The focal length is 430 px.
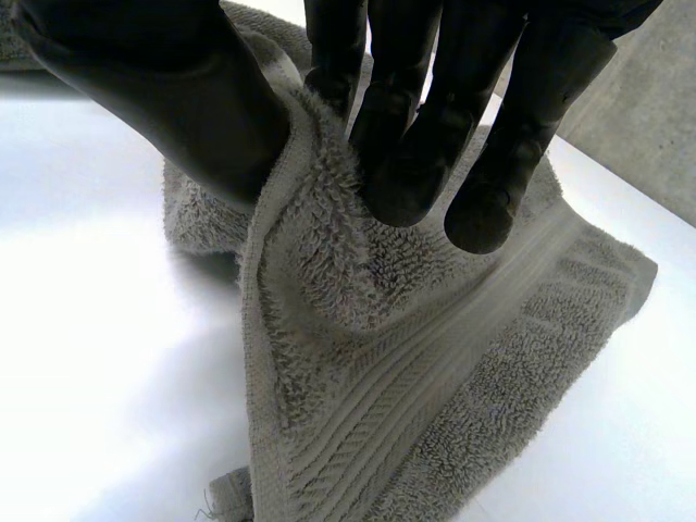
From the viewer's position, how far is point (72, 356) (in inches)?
7.65

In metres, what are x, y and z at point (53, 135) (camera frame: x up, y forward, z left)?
(0.082, 0.286, 0.195)

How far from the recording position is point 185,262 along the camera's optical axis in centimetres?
24.2

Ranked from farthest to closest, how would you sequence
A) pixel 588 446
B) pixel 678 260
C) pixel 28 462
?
pixel 678 260, pixel 588 446, pixel 28 462

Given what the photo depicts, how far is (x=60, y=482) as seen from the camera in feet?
0.535

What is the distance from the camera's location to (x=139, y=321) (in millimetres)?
214

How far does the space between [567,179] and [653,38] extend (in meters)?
0.209

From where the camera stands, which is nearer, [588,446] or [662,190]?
[588,446]

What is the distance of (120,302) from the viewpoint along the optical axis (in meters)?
0.217

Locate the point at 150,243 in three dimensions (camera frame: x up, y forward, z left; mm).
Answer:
(8, 247, 112)

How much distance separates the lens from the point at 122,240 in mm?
243

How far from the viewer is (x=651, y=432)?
0.247m

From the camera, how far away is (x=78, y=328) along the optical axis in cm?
20.4

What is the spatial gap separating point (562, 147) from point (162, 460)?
61.3cm

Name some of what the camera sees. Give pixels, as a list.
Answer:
- towel (457,371)

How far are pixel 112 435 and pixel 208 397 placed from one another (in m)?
0.041

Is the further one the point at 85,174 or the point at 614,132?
the point at 614,132

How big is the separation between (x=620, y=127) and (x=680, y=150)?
75 mm
